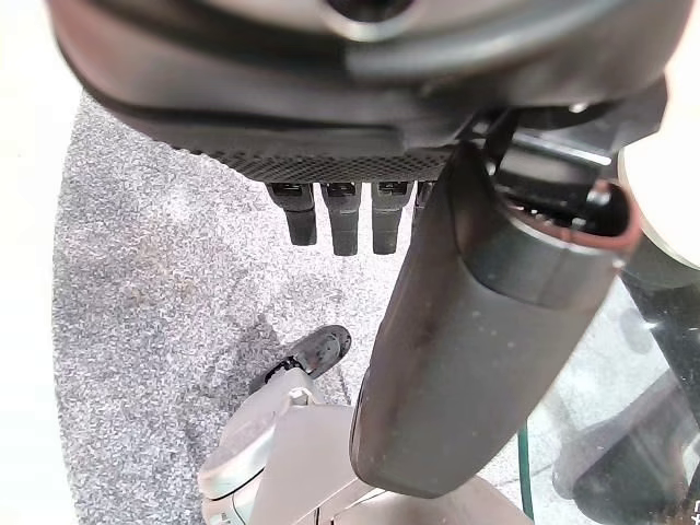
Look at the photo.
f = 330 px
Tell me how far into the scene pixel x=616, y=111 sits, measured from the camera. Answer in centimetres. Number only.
4.9
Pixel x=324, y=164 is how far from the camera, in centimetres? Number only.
8.9
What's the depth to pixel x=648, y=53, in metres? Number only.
0.042
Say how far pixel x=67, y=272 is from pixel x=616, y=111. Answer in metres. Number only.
0.678
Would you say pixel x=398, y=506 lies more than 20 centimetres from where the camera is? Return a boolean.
False
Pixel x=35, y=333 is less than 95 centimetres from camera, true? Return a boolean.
True
